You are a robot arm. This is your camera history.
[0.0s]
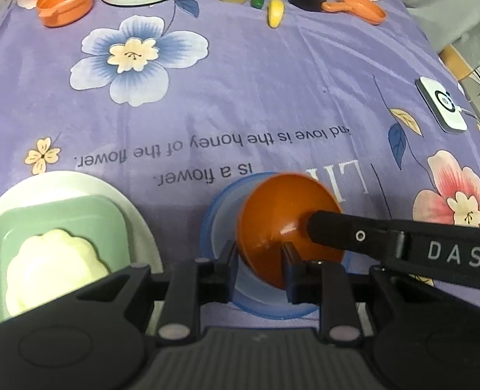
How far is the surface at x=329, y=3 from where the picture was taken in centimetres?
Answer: 38.6cm
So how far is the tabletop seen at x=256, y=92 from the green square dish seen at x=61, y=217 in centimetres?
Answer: 23.0cm
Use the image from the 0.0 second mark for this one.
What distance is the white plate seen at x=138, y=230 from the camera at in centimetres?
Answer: 20.2cm
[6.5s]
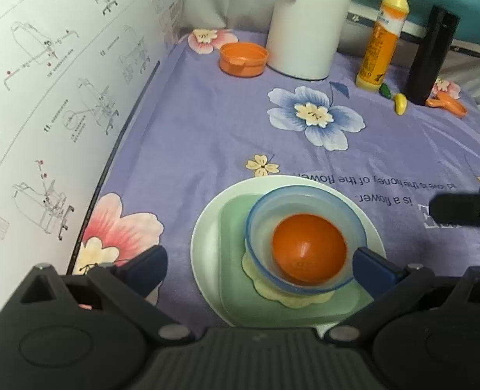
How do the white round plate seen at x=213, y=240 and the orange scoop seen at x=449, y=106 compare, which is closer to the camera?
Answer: the white round plate
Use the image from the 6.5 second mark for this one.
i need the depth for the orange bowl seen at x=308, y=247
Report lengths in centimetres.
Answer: 24.3cm
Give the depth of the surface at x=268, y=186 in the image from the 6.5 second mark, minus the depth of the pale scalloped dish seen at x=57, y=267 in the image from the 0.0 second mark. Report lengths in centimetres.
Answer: 12.8cm
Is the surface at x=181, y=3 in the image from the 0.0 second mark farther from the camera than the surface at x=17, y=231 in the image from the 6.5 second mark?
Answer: yes
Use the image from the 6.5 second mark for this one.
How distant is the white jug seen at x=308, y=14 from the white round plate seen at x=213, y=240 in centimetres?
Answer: 41.9cm
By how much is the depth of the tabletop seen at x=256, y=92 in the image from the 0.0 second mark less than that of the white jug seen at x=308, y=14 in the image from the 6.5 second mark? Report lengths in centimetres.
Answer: 12.6cm
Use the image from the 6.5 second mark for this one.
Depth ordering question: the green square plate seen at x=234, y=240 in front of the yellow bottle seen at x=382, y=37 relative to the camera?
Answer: yes
